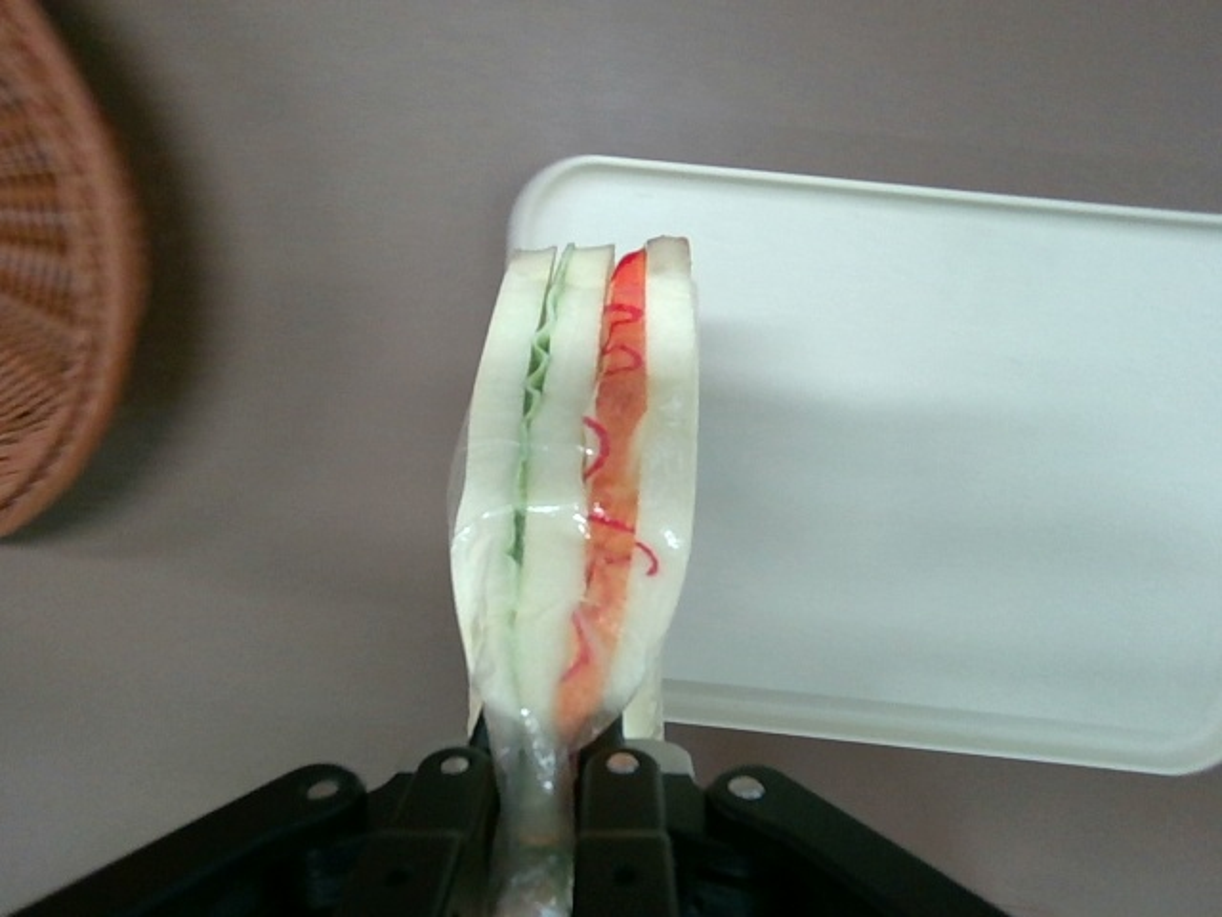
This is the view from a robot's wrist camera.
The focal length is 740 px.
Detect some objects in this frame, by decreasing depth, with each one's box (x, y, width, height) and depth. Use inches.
white plastic tray: [510, 157, 712, 617], 13.6 in
brown wicker basket: [0, 0, 143, 535], 12.8 in

